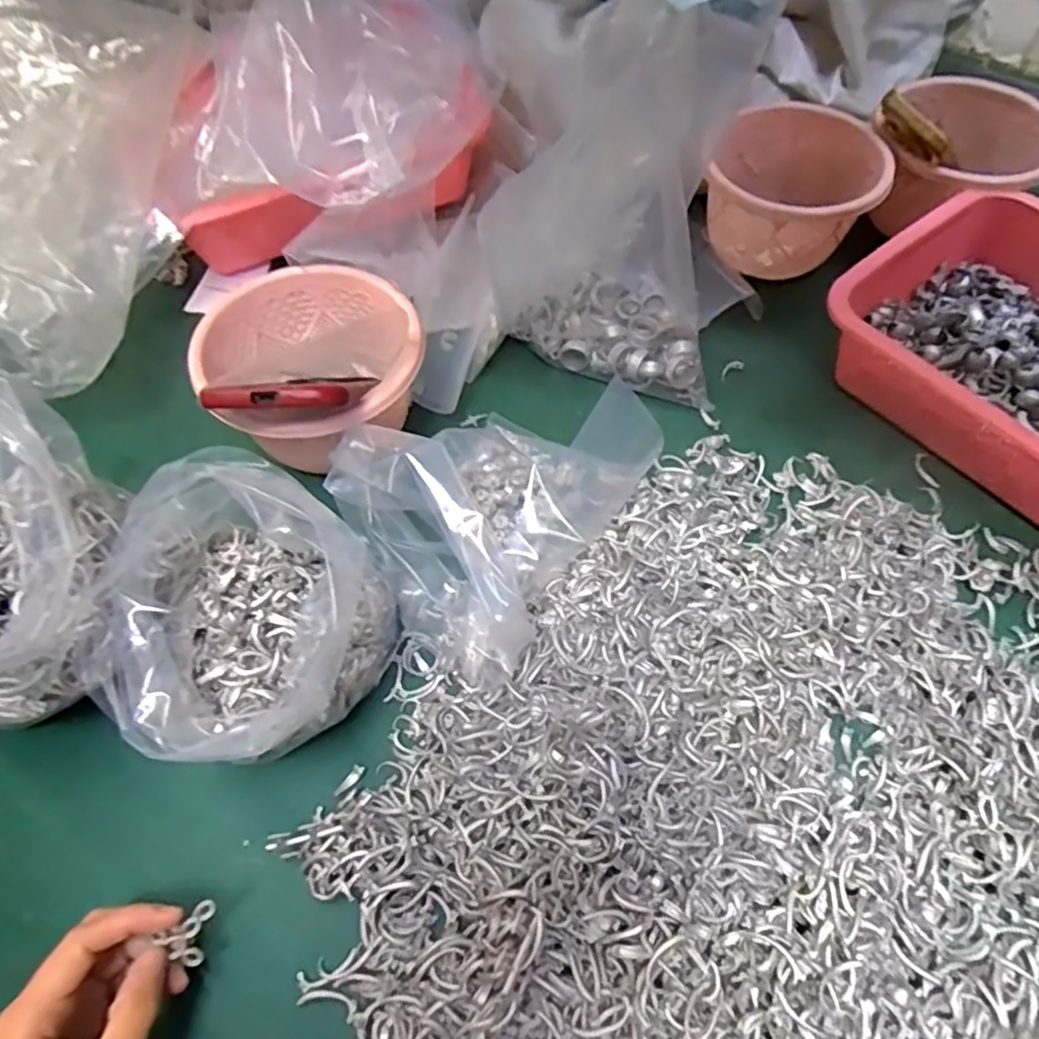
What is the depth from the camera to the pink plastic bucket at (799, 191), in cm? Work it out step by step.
Edge pixels: (704, 178), (894, 178)
Physical span across the line of sight ≈ 16.2 cm
Apparent span = 894 - 704 = 190 px
Focal length ≈ 670 px
Depth = focal length × physical span / apparent span = 670 × 16.2 / 190 = 57.1 cm
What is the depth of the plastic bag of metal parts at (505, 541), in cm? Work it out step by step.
Edge pixels: (619, 382), (432, 656)
Physical span across the line of sight ≈ 20.4 cm
Apparent span = √((619 - 432)² + (656 - 382)²) = 332 px
Depth = focal length × physical span / apparent span = 670 × 20.4 / 332 = 41.2 cm
